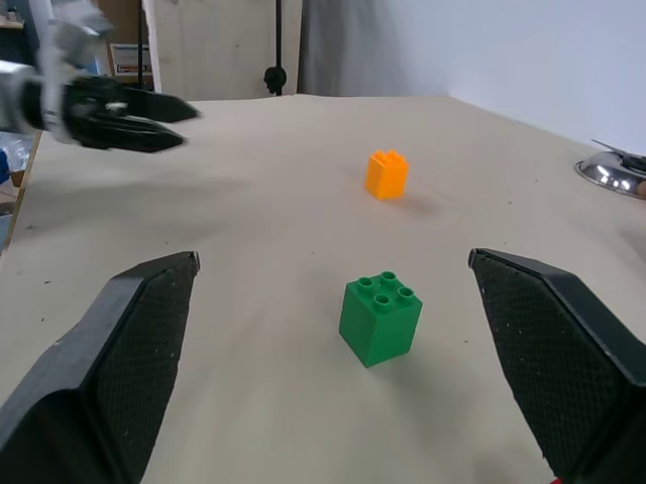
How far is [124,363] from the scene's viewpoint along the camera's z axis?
0.208ft

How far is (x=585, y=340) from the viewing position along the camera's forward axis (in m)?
0.06

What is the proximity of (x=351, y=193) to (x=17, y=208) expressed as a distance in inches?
12.47

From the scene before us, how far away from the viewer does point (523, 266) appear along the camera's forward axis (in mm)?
81

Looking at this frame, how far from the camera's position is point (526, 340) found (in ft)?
0.26

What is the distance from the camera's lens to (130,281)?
0.243 feet

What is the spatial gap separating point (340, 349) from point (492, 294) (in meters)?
0.16

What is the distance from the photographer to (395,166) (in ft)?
1.30

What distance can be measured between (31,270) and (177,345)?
0.840ft

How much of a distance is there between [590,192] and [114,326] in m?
0.57

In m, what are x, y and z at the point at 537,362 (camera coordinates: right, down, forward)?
(0.041, 0.023, 0.075)

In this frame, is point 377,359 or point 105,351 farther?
point 377,359

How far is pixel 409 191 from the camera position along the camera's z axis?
44.8 cm

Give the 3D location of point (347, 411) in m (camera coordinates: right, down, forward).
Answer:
(0.015, 0.088, 0.202)

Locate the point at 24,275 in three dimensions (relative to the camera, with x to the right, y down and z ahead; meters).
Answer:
(-0.202, 0.025, 0.272)

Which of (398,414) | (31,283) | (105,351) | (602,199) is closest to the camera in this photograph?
(105,351)

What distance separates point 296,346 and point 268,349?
0.02 meters

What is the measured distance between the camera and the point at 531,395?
0.08m

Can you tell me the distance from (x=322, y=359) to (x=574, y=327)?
17.9 cm

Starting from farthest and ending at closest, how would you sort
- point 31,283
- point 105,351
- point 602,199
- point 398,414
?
point 602,199 > point 31,283 > point 398,414 > point 105,351

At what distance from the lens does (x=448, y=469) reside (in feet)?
0.58

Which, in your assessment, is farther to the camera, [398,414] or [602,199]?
[602,199]

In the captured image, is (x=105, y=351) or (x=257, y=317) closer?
(x=105, y=351)
